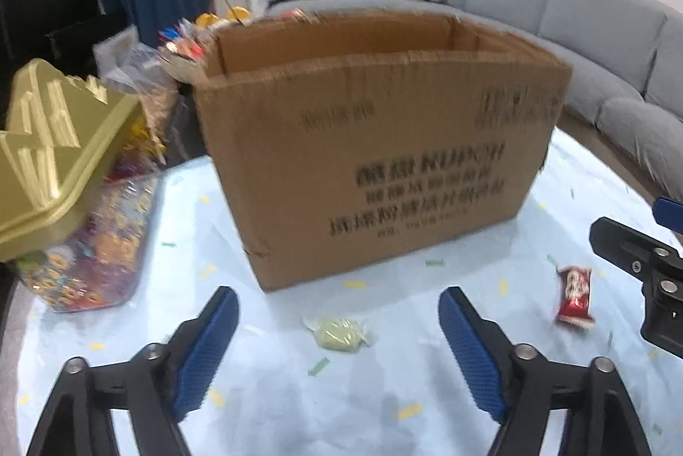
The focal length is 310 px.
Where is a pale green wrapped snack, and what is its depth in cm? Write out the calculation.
Location: (341, 334)
Edges: (311, 334), (368, 336)
Size in the image = √((368 - 311)² + (336 - 334)²) = 57 px
Physical size ≈ 3.5 cm
Distance from the camera = focal length × physical size / size in the image = 310 × 3.5 / 57 = 19.0 cm
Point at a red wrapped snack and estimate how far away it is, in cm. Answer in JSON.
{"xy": [575, 294], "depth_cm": 16.6}
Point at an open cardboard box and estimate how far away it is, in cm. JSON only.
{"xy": [381, 150], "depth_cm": 14.7}
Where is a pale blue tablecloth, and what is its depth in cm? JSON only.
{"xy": [291, 428], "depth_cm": 13.7}
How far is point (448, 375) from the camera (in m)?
0.156
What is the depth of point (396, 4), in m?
1.571
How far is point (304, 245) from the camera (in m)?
0.180
